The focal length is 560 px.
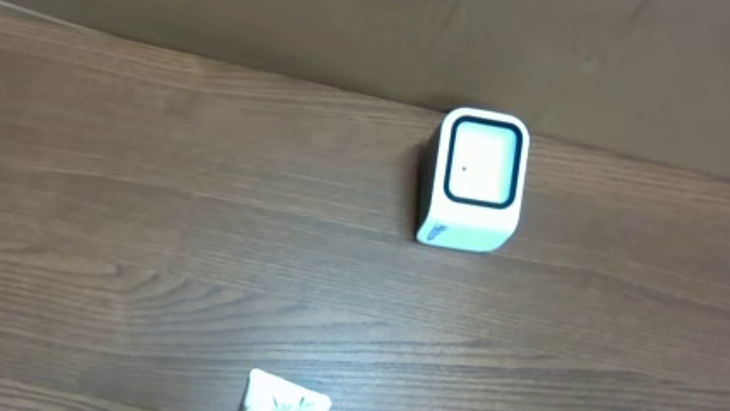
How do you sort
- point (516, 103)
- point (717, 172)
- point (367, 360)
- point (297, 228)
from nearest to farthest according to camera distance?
point (367, 360), point (297, 228), point (516, 103), point (717, 172)

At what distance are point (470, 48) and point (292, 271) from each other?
0.933 ft

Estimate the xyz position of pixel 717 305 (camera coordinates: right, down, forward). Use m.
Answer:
(0.387, 0.113, 0.655)

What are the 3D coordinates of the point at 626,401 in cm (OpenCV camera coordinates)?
(26.3, 20.0, 58.3)

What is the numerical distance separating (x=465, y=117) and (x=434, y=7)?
105 mm

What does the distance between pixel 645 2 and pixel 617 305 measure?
0.303 metres

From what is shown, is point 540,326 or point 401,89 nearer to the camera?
point 540,326

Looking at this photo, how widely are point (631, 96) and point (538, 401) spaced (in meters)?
0.326

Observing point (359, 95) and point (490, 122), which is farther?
point (359, 95)

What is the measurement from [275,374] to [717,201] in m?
0.566

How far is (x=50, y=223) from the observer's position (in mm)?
508

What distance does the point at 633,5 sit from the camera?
1.692ft

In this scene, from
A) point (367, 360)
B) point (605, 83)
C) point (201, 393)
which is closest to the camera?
point (201, 393)

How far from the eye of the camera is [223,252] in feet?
1.768

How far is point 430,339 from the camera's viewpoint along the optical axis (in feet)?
1.826

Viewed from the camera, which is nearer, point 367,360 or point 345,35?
point 367,360

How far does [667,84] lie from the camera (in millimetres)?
596

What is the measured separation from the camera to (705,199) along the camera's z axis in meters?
0.711

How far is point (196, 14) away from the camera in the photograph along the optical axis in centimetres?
58.2

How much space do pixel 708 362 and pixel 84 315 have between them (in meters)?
0.642

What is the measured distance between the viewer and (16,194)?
0.510 metres

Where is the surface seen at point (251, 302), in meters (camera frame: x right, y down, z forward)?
(-0.111, 0.094, 0.526)

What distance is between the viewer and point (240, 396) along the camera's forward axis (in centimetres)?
49.0
